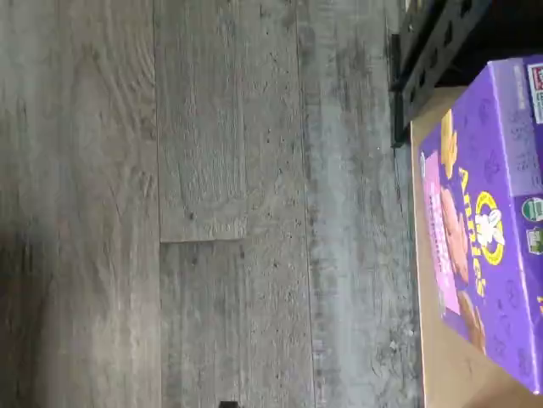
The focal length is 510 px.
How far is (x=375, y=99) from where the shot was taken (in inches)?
19.34

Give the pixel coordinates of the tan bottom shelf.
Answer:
(449, 365)

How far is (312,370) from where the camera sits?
1.544ft

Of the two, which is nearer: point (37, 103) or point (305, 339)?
point (305, 339)

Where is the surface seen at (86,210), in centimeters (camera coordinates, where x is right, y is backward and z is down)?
(-18.6, -49.9, -0.3)

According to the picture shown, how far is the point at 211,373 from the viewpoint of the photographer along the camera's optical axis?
477 millimetres

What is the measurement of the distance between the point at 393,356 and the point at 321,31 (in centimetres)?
31.5

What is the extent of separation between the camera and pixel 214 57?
50.6 centimetres

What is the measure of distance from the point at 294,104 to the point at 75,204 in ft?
0.767

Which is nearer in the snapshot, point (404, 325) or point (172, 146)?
point (404, 325)

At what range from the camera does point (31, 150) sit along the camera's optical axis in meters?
0.509

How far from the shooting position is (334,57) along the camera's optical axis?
0.499m

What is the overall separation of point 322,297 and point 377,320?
5.3 centimetres

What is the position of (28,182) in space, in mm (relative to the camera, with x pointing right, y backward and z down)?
(-246, -506, -30)

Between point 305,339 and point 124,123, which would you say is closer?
point 305,339

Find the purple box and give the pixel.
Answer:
(489,230)

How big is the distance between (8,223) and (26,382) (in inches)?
6.00

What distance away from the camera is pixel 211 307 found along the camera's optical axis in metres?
0.482

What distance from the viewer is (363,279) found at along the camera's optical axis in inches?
18.69
